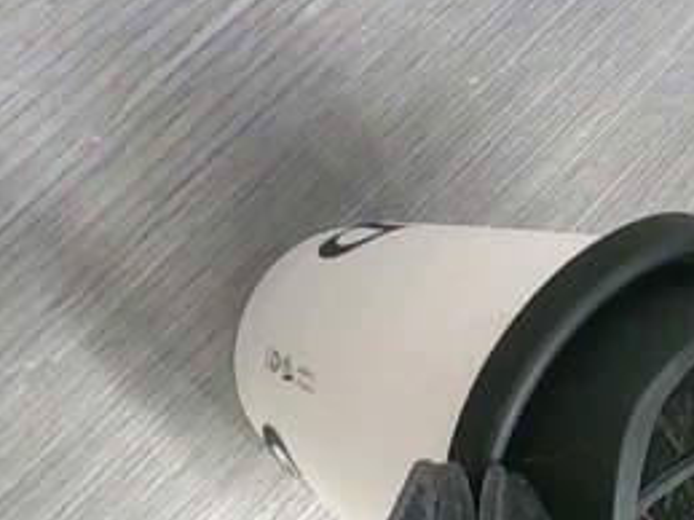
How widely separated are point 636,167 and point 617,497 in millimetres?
183

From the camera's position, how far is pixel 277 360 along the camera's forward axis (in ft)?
0.73

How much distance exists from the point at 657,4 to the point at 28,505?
0.693 ft

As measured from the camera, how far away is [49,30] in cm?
21.7

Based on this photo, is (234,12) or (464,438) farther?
(234,12)

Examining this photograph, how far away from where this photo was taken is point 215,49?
0.23 m

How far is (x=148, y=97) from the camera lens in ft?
0.75

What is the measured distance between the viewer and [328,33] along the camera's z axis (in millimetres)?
247

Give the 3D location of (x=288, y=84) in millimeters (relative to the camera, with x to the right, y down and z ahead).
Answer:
(-13, -39, 244)

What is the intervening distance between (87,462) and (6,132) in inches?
2.78

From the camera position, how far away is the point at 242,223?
24.4cm

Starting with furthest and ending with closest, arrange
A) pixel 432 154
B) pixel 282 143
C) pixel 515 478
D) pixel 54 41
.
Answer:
pixel 432 154
pixel 282 143
pixel 54 41
pixel 515 478

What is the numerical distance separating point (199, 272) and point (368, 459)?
0.08 m

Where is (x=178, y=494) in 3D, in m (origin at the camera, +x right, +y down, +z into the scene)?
(-0.038, 0.054, 0.245)

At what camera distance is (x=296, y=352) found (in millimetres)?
214

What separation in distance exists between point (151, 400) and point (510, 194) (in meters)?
0.11

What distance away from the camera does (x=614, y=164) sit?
0.981 ft

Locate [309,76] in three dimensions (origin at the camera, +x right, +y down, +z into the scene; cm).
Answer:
(-0.8, -4.1, 24.6)

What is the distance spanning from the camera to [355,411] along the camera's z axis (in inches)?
7.31

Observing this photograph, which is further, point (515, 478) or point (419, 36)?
point (419, 36)

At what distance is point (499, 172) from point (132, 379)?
108mm

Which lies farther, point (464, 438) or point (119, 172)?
point (119, 172)

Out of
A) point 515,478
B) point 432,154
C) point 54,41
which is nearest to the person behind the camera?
point 515,478
